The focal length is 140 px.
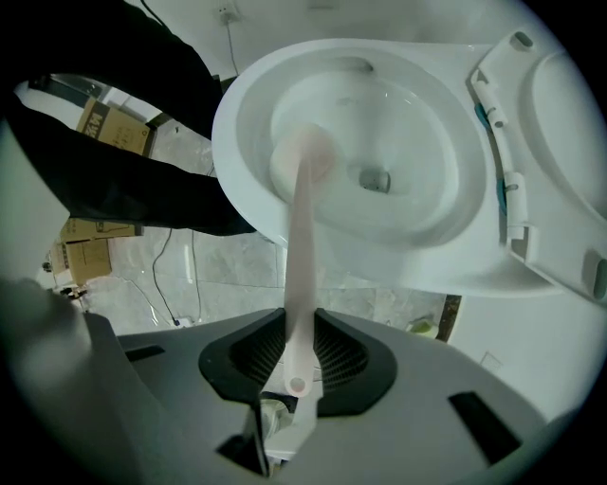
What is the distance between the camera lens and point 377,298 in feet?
1.67

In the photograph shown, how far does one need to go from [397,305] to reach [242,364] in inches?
25.18

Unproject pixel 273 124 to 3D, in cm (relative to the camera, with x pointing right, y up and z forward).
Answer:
(-4.9, 19.4, 19.7)

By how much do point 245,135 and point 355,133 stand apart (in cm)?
22.7

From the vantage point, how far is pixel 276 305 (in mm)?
568

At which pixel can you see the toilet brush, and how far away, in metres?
(303,195), 0.135 metres

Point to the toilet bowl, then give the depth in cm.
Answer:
(421, 254), 12.3 cm

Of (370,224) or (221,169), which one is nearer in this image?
(221,169)

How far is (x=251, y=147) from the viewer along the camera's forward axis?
176 mm

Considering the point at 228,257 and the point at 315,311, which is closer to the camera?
the point at 315,311

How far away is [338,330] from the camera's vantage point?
7.3cm

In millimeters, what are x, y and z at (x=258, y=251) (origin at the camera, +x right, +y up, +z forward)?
(-180, -41, 561)

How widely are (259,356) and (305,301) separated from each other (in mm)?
50

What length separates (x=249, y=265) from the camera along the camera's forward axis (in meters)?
0.57

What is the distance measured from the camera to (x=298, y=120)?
0.21m

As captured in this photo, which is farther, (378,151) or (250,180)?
(378,151)

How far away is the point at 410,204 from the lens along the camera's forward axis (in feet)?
0.75

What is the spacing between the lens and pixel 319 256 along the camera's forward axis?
0.13 metres

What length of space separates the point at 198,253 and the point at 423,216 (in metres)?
0.82
